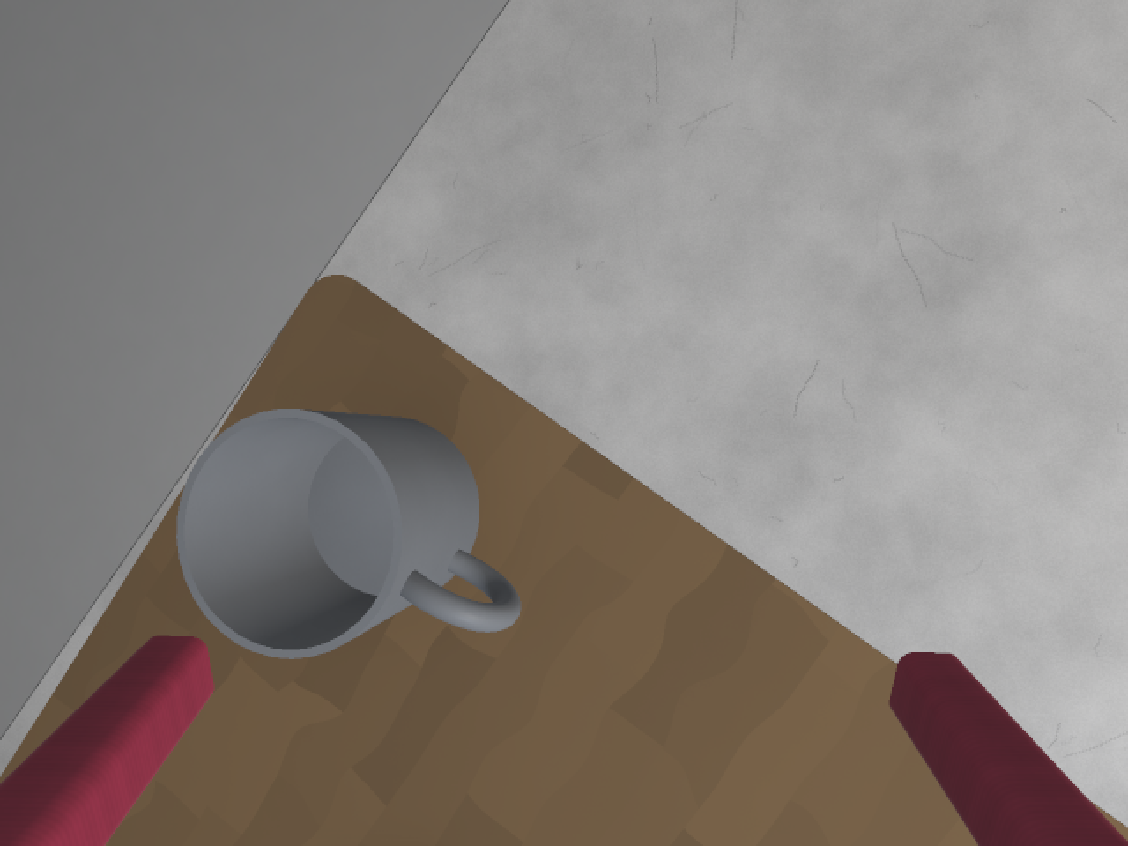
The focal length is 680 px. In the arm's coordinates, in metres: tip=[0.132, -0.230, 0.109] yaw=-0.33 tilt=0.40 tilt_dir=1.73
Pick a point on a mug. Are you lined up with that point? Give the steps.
Mug: pixel (326, 531)
Going straight down, the gripper lands at: (648, 515)
Offset right in the image ≈ -0.145 m
Offset up in the image ≈ -0.014 m
Image right, in the arm's axes = (cos(yaw), sin(yaw)) = (cos(-0.33), sin(-0.33)) = (0.946, -0.324)
Image up, in the arm's axes = (-sin(yaw), cos(yaw)) = (0.324, 0.946)
Move = offset right × image right + offset up × image up = -0.145 × (0.946, -0.324) + (-0.014) × (0.324, 0.946) = (-0.142, 0.034) m
Goal = tip + move = (0.132, -0.230) + (-0.142, 0.034) = (-0.010, -0.196) m
Length of the move = √((-0.142)² + 0.034²) = 0.146 m
Lined up (within 0.02 m)? 0.146 ≥ 0.02, so no
